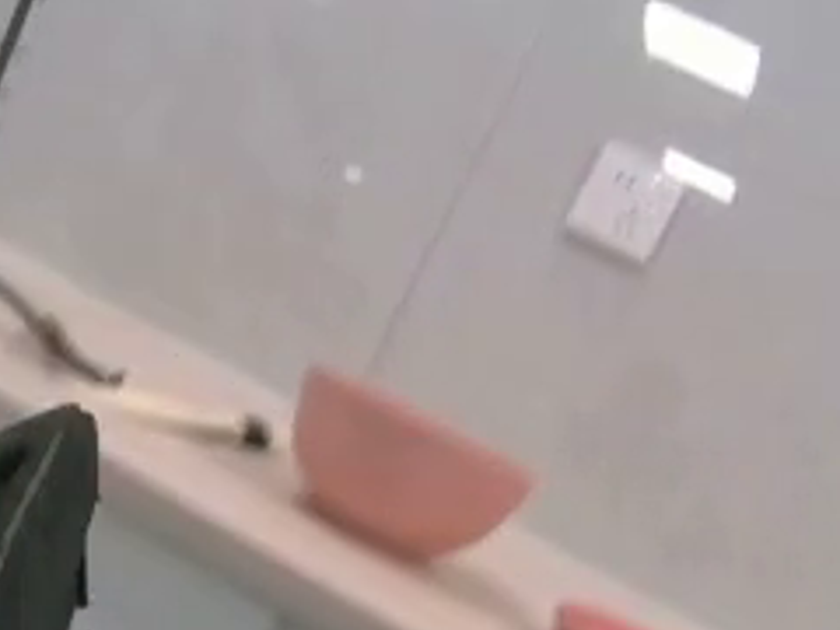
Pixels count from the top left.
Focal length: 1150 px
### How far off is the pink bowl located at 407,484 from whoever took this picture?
60.4 cm

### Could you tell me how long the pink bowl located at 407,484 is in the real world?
12.3 cm

